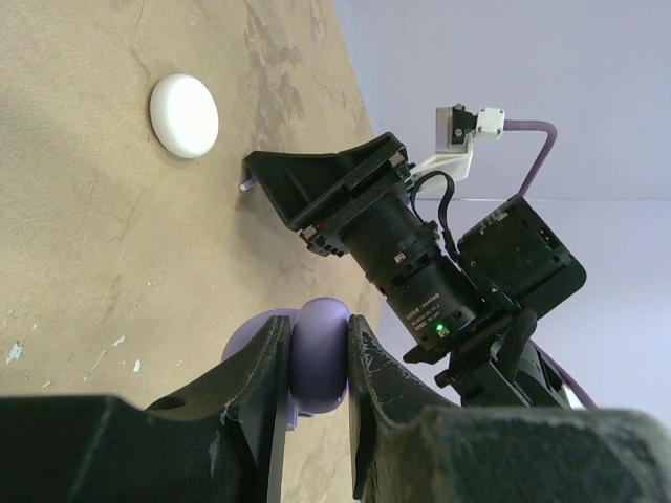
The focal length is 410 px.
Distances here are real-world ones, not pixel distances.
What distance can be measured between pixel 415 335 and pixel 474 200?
0.737 metres

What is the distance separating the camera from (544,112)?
67.9cm

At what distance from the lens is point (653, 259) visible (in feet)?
2.617

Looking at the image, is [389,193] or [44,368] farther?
[389,193]

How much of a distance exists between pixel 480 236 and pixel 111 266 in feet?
0.723

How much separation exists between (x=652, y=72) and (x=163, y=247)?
0.699m

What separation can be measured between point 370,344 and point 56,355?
16.5 centimetres

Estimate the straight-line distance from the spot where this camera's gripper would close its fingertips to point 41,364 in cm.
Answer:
13.5

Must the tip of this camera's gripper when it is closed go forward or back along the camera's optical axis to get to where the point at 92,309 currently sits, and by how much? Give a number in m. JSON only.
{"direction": "forward", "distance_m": 0.060}

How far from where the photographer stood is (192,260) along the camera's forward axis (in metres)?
0.281

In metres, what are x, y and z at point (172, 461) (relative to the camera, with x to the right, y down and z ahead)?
(-0.020, 0.024, 0.047)

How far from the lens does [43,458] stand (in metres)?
0.030

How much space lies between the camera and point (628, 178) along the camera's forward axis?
80.4cm

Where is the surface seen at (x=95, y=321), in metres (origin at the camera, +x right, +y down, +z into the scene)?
(-0.127, 0.034, 0.209)

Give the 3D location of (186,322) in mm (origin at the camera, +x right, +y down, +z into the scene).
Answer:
(-105, 46, 277)

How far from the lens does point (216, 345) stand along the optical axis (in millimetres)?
311

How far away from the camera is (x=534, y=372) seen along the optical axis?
273mm

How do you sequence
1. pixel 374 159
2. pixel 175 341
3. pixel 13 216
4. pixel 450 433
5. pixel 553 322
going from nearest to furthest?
pixel 450 433 → pixel 13 216 → pixel 175 341 → pixel 374 159 → pixel 553 322

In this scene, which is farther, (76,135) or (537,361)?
(537,361)

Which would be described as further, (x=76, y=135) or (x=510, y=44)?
(x=510, y=44)

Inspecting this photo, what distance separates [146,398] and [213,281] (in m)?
0.093

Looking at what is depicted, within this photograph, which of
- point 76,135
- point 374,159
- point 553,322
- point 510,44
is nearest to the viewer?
point 76,135

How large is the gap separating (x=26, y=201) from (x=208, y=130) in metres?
0.114

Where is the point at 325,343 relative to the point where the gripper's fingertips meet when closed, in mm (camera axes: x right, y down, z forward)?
(3, 4, -14)

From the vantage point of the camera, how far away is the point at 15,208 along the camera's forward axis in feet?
0.558

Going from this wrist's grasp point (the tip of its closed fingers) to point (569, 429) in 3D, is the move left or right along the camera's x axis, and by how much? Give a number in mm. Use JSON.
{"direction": "right", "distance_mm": 26}

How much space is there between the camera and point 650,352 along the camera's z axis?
0.734 meters
